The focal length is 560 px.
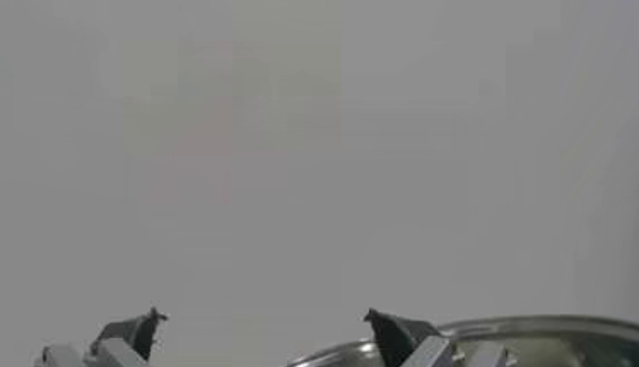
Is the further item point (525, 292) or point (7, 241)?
point (525, 292)

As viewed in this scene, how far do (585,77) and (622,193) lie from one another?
0.186m

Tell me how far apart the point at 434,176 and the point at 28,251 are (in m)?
0.541

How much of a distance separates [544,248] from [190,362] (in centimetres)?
52.9

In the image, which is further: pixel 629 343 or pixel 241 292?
pixel 241 292

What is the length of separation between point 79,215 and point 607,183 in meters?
0.770

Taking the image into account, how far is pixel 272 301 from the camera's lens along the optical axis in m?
0.709

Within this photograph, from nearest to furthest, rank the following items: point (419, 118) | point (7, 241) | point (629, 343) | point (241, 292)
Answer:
point (629, 343), point (7, 241), point (241, 292), point (419, 118)

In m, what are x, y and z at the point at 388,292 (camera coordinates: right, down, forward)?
(0.089, 0.145, 0.763)

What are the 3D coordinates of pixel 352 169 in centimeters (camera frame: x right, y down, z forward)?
(4.1, -1.8, 76.5)

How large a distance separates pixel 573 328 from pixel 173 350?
0.430m

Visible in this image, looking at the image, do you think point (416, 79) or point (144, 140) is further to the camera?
point (416, 79)

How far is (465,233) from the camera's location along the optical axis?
816 millimetres

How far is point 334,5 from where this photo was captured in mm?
774

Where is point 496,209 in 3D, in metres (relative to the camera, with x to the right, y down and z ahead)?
(0.246, 0.037, 0.841)

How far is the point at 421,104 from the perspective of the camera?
2.668 ft

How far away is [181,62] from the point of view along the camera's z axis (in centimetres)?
69.3

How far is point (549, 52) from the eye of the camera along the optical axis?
0.905m

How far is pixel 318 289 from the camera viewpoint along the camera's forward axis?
0.731 metres

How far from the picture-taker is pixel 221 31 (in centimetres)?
71.4

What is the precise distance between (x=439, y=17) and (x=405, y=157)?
8.28 inches

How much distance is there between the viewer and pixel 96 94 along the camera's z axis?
0.653 metres

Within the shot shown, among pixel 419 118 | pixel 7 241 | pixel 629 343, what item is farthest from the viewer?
pixel 419 118
